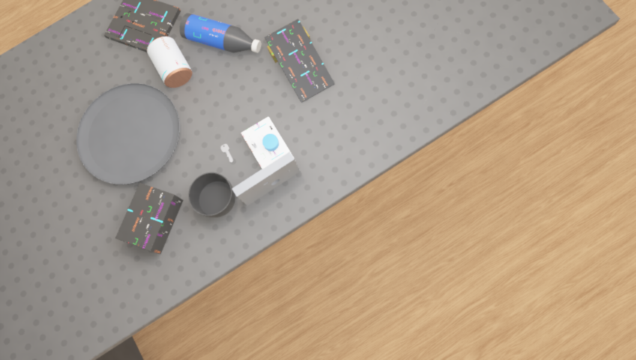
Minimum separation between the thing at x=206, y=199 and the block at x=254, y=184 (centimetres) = 1.1 centimeters
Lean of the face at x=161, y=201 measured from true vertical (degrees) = 90°
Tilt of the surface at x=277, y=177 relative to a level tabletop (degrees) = 89°
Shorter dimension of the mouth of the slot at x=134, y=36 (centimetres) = 3.8 centimeters
